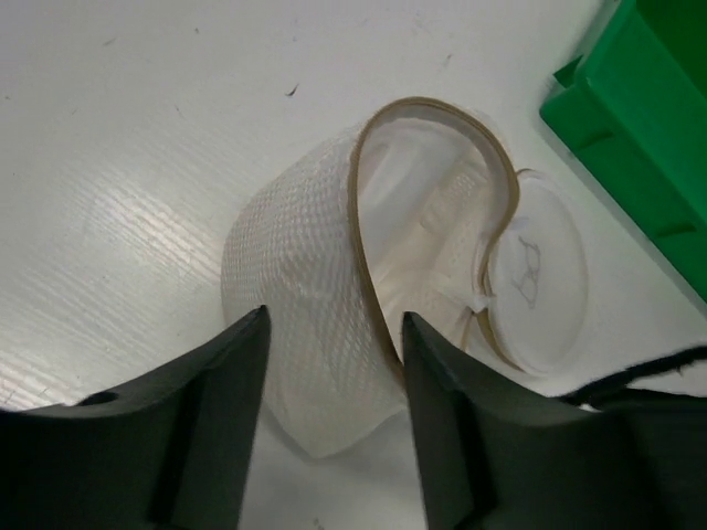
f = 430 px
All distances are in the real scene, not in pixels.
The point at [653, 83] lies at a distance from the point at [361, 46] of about 358 millimetres.
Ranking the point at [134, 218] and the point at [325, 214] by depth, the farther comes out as the point at [134, 218].
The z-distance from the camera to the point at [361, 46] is 327 millimetres.
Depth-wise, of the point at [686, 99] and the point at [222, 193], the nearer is the point at [222, 193].
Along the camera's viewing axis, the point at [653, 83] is 472 millimetres out.
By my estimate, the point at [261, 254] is 195 millimetres from the camera.
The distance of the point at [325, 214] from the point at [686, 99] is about 547 millimetres.
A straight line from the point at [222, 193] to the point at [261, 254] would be 93 millimetres long.
